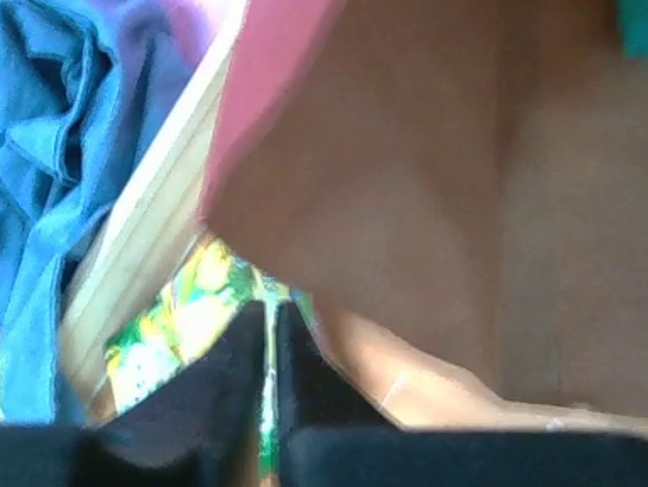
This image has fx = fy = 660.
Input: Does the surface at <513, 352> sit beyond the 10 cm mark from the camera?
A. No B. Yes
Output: B
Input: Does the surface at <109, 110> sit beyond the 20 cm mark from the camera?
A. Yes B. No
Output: A
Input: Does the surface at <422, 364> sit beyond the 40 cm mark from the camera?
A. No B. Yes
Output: A
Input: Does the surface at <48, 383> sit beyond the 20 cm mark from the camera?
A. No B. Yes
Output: B
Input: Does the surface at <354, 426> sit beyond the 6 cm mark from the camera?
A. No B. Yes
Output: B
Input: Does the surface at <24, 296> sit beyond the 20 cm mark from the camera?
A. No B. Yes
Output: B
